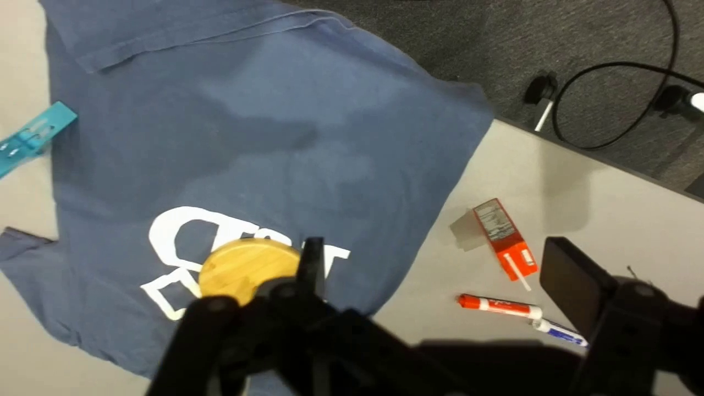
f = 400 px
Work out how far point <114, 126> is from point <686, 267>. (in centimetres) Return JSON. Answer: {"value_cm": 74.0}
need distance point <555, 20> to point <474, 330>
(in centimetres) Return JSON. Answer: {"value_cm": 85.7}
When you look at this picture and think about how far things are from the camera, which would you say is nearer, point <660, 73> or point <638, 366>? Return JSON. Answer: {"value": "point <638, 366>"}
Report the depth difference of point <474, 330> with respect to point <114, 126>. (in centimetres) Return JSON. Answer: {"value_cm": 17.3}
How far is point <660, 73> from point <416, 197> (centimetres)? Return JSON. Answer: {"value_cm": 104.3}
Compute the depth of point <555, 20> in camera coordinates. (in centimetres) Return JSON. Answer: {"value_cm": 104.2}
